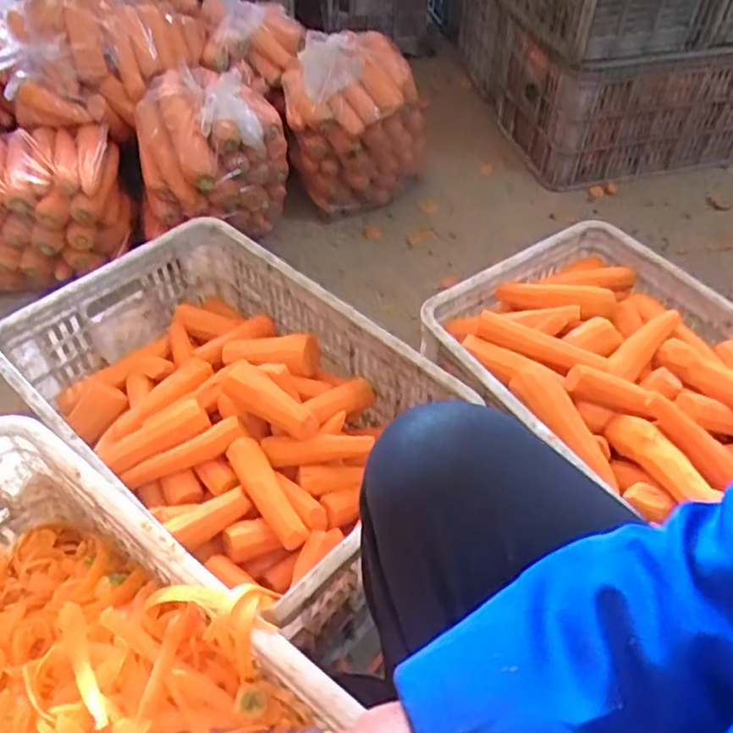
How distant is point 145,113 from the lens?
1.203 meters

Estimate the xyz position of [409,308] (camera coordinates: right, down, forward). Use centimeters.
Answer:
(8.2, -11.2, 129.6)

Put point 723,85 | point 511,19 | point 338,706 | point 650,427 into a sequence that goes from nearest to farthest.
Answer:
1. point 338,706
2. point 650,427
3. point 723,85
4. point 511,19

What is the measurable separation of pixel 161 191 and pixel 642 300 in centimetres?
84.2

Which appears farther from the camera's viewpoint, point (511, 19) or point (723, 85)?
point (511, 19)

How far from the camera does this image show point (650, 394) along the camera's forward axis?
0.741 metres

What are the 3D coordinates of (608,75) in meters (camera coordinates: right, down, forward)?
(0.525, -0.632, 1.465)

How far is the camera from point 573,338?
82.0 cm

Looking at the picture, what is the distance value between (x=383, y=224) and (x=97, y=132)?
58.8 cm

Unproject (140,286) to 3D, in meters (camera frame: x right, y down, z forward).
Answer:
(-0.326, -0.116, 0.974)

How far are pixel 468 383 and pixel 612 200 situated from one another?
3.692 ft

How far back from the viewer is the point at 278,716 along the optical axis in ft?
1.749

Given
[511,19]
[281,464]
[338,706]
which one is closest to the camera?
[338,706]

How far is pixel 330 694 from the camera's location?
0.496 meters

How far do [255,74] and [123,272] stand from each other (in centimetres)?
73.2

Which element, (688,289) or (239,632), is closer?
(239,632)

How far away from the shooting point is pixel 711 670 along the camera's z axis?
286 millimetres

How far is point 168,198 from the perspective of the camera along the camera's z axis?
123.5 cm

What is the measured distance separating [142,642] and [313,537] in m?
0.227

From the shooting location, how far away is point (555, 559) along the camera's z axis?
358 millimetres

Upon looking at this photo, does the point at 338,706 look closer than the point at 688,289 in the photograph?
Yes

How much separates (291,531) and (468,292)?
385 mm

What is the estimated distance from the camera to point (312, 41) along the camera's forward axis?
1.379 m
